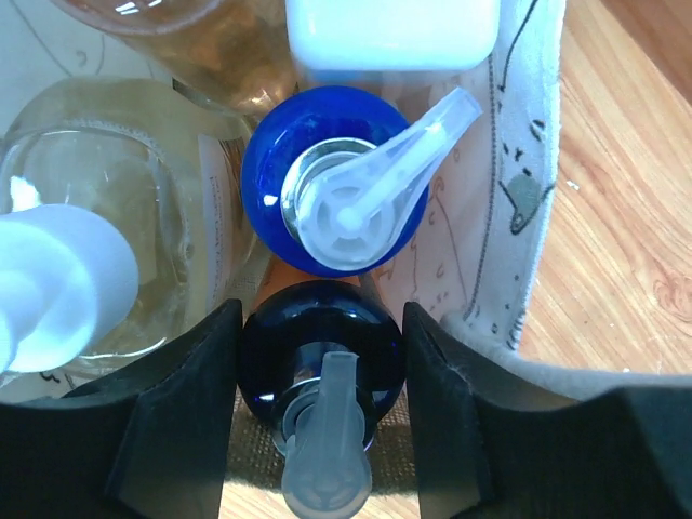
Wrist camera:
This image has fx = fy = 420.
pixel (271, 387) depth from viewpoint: 0.12 metres
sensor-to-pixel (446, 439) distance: 0.08 metres
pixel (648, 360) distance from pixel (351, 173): 0.34 metres
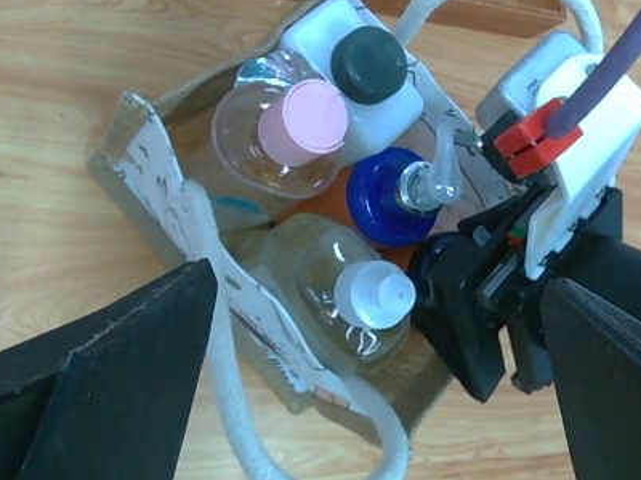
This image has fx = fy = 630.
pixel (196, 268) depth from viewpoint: 0.14 metres
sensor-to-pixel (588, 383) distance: 0.11 metres
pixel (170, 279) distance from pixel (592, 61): 0.16 metres
